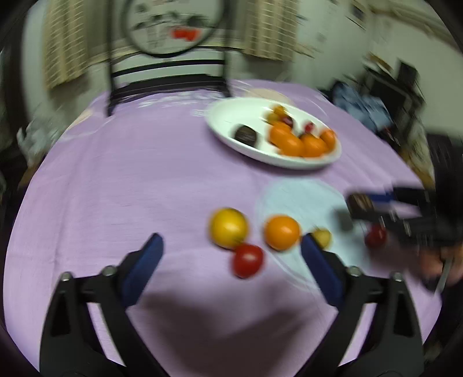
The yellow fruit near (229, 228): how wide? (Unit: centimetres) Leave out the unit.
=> 3.6
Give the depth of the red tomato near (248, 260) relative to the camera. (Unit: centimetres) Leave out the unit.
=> 13.3
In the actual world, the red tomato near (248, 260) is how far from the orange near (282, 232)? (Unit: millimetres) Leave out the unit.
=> 41
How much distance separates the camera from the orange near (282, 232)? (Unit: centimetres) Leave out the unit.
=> 15.1
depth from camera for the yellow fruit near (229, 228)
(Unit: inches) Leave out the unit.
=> 5.7
